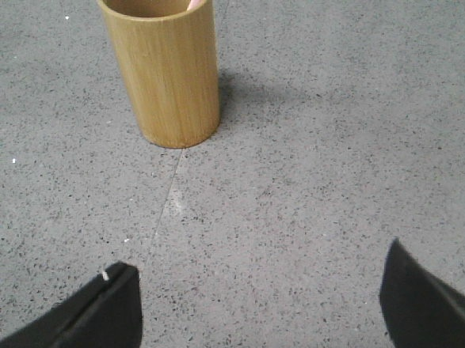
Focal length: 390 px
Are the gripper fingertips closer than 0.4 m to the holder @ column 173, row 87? Yes.
